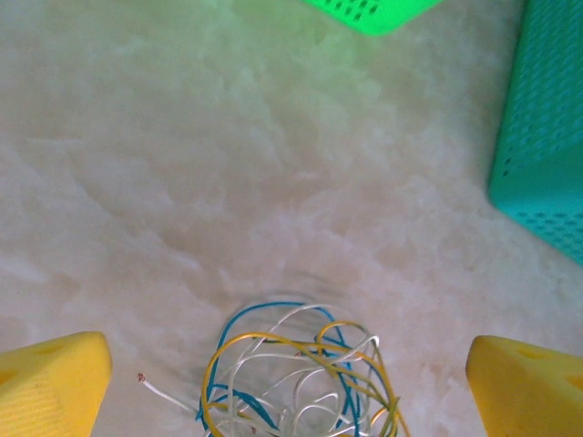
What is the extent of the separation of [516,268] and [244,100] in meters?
0.237

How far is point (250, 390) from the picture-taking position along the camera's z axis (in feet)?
0.591

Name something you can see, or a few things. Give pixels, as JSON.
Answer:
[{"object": "cables", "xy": [301, 373]}]

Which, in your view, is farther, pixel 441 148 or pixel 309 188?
pixel 441 148

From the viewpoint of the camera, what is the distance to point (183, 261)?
0.179 meters

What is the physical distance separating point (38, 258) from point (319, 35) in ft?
0.685

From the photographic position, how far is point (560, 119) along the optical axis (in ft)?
0.743

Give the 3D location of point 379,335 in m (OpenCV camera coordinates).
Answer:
(0.057, 0.069, 0.215)

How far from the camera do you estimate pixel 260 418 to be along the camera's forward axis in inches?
7.07

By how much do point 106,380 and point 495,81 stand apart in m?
0.350

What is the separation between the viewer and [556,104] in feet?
0.773

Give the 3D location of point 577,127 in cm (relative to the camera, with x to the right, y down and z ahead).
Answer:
(17.4, -5.6, 21.1)

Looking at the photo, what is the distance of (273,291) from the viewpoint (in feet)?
0.637

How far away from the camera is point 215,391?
17.4cm

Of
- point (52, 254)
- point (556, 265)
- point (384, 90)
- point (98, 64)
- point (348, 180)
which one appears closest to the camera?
point (52, 254)

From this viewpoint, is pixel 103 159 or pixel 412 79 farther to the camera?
pixel 412 79

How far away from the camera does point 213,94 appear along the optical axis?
0.658ft

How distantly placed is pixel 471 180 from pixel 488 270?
69mm
